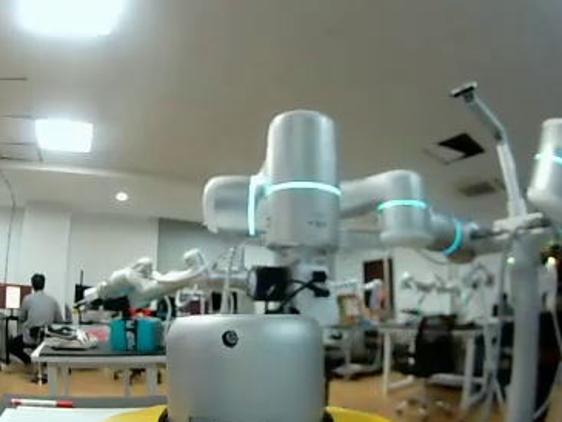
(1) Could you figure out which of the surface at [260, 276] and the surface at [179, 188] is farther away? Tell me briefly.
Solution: the surface at [179, 188]
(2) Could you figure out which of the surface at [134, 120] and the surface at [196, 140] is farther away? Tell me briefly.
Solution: the surface at [196, 140]
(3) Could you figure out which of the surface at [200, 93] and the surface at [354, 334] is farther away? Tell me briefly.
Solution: the surface at [354, 334]
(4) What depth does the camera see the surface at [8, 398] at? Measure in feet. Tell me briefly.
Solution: The surface at [8, 398] sits about 1.4 ft away.
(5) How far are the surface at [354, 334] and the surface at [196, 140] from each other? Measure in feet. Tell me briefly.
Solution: 11.6 ft or so.
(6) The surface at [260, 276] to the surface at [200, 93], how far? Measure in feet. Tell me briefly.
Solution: My estimate is 8.0 ft.
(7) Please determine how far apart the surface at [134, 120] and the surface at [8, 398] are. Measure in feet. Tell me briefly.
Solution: Straight line: 9.1 ft.
